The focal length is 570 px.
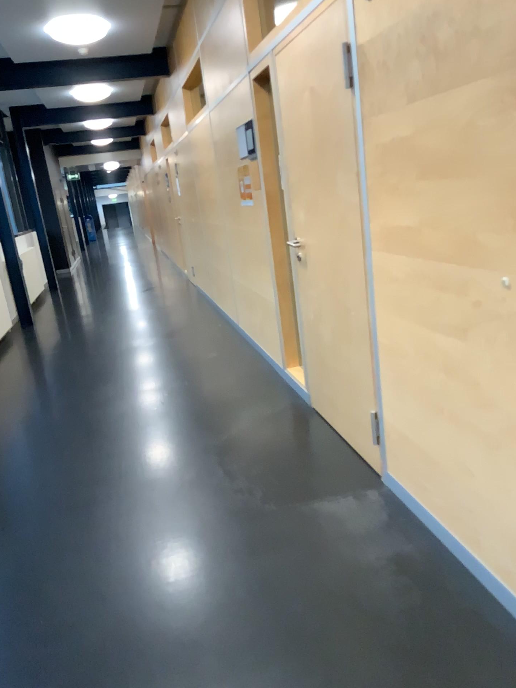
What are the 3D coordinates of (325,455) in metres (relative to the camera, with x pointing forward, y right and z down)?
(2.92, 0.34, 0.57)

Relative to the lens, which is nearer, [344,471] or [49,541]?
[49,541]

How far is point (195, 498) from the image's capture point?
2.67 meters

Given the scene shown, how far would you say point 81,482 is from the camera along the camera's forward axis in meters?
2.97

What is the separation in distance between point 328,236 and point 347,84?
2.32 ft

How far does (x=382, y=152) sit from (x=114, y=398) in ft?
9.18

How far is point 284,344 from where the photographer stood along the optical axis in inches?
153

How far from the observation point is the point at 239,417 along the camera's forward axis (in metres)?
3.55

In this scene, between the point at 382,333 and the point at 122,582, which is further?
the point at 382,333

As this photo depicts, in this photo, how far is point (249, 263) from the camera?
4.43 m

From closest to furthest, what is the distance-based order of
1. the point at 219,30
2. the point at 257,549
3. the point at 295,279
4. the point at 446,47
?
1. the point at 446,47
2. the point at 257,549
3. the point at 295,279
4. the point at 219,30

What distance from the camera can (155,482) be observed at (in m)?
2.88

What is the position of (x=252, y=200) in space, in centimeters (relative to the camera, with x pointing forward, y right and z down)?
(408, -4, -103)

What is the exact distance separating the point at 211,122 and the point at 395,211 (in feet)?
10.4

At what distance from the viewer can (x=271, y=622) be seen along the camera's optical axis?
186 cm

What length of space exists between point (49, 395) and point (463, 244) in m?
3.54

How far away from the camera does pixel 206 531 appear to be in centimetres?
241

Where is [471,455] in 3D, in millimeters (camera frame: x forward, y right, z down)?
(1829, 682, 355)

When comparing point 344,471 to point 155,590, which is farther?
point 344,471

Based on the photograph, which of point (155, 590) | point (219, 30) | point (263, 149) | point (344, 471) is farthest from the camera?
point (219, 30)

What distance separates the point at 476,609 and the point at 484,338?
0.87 meters

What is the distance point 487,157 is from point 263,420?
228cm

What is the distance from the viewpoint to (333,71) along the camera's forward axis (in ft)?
7.55
